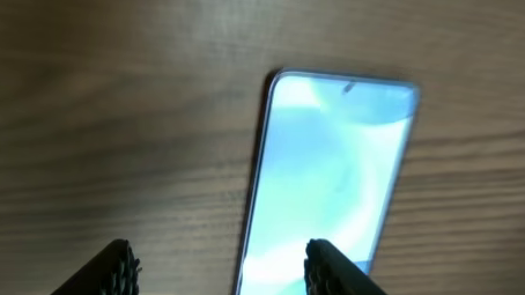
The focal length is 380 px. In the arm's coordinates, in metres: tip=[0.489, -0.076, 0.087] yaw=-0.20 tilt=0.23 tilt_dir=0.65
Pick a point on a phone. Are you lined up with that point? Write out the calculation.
Phone: at (339, 116)
Going straight down, the gripper lands at: (179, 143)
Offset right in the picture: about 0.078 m
Offset up in the picture: about 0.014 m
Picture right, in the arm's axes = (cos(yaw), sin(yaw)) = (cos(-0.20), sin(-0.20)) = (0.980, -0.199)
Picture up, in the arm's axes = (-sin(yaw), cos(yaw)) = (0.199, 0.980)
Move = offset right * picture right + offset up * picture up = 0.078 * (0.980, -0.199) + 0.014 * (0.199, 0.980) = (0.079, -0.002) m
New position = tip + move = (0.489, -0.076) + (0.079, -0.002) = (0.568, -0.078) m
Length of the move = sqrt(0.079^2 + (-0.002)^2) = 0.079 m
Lined up (within 0.02 m)? 0.079 >= 0.02, so no
